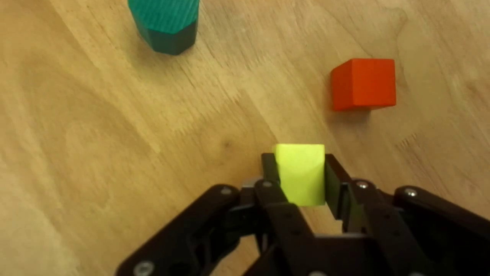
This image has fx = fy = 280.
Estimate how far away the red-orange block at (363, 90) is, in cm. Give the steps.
Actual span ≈ 3.3 cm
Opposite edges: (362, 58), (364, 108)
Span in pixels = √((364 - 362)² + (108 - 58)²) = 50 px
Depth = focal length × actual span / span in pixels = 280 × 3.3 / 50 = 18.5 cm
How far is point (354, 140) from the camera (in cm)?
21.6
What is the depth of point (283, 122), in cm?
20.6
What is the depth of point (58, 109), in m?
0.178
